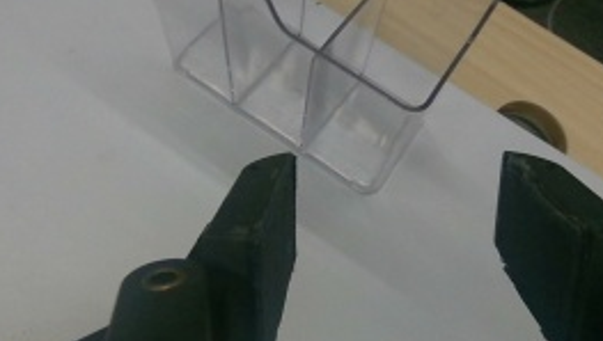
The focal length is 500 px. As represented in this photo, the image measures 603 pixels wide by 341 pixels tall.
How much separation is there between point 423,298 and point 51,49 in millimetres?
225

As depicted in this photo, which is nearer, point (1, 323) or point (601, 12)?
point (1, 323)

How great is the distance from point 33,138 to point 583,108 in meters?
0.311

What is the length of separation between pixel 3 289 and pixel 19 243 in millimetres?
20

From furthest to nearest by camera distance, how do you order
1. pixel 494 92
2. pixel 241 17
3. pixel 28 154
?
pixel 494 92 > pixel 28 154 > pixel 241 17

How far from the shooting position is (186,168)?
0.248m

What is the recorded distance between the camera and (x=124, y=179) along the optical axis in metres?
0.244

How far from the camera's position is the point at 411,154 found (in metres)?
0.258

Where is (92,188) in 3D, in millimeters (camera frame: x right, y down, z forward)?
(-96, 8, 242)

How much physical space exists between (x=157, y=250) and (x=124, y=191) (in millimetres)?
33

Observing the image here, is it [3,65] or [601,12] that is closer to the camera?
[3,65]

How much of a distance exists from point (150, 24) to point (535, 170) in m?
0.241

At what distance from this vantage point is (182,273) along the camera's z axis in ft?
0.235

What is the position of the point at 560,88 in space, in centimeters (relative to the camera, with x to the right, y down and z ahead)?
(16.8, -5.3, 30.5)

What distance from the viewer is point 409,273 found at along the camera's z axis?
234mm

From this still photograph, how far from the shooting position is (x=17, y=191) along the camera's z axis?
0.240 metres

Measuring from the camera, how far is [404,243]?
0.239 m

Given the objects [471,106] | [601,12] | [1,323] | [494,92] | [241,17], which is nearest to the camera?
[241,17]

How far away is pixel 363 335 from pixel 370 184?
2.82 inches

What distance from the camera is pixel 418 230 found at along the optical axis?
9.54 inches

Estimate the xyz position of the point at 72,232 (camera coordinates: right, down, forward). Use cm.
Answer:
(-10.1, 2.8, 23.4)

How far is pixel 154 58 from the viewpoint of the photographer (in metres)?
0.270

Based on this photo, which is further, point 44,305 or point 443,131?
point 443,131
